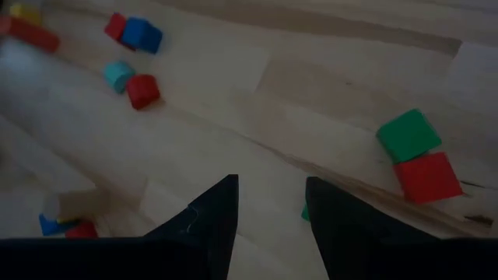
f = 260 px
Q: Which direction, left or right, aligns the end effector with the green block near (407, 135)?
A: The green block near (407, 135)? right.
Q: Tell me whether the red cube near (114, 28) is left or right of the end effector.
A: Going by the photo, left.
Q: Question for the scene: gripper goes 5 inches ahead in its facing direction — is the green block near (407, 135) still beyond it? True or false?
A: False.
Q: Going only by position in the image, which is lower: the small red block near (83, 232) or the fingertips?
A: In the image, the small red block near (83, 232) appears lower than the fingertips.
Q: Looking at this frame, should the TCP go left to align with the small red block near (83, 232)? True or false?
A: True.
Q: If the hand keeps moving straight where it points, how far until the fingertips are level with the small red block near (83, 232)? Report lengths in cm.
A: About 16.1 centimeters along the axis.
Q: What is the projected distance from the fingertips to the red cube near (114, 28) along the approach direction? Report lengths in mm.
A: 247 millimeters in the pointing direction.
